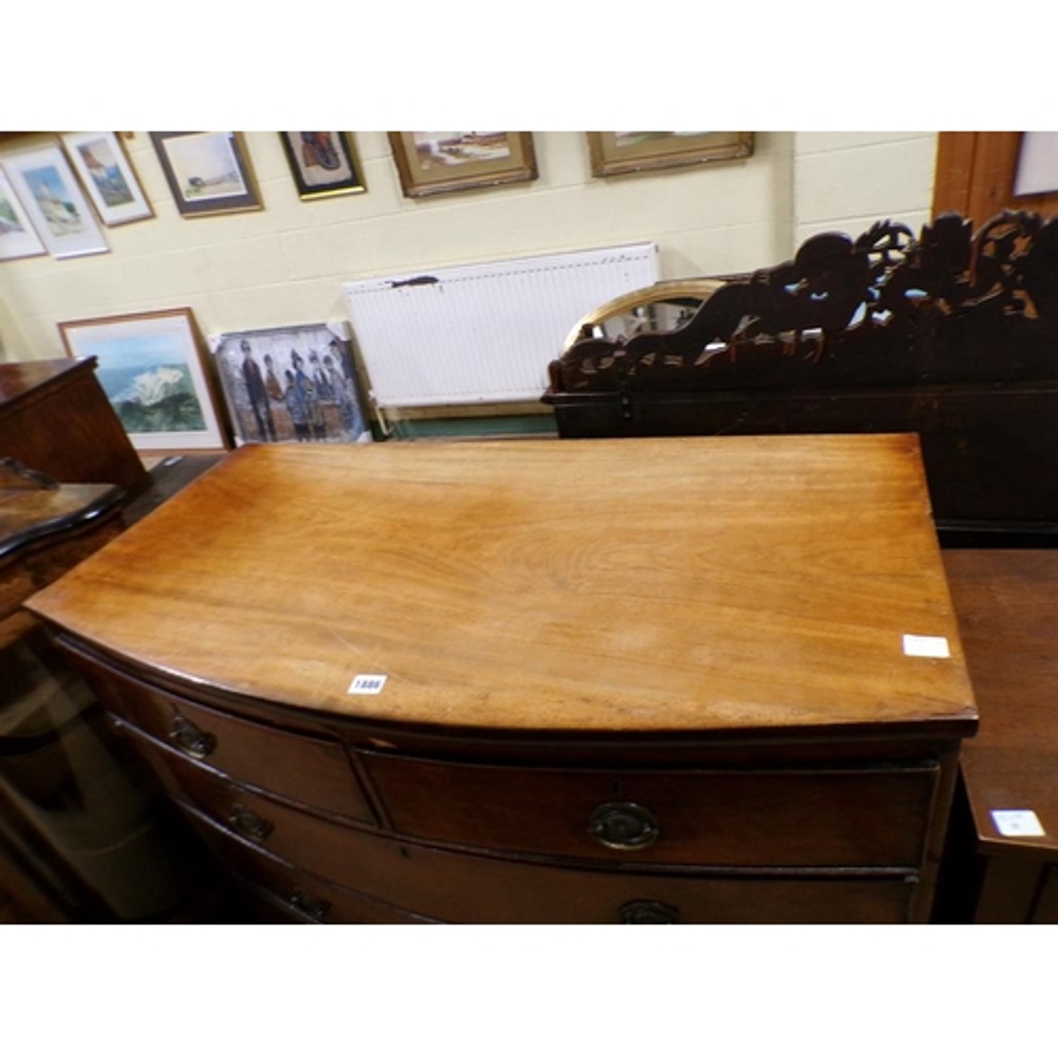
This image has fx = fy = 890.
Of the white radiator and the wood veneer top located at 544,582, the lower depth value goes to the wood veneer top.
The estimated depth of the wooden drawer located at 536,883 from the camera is 39.0 inches.
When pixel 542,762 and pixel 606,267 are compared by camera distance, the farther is pixel 606,267.
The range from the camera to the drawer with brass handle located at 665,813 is 34.2 inches.
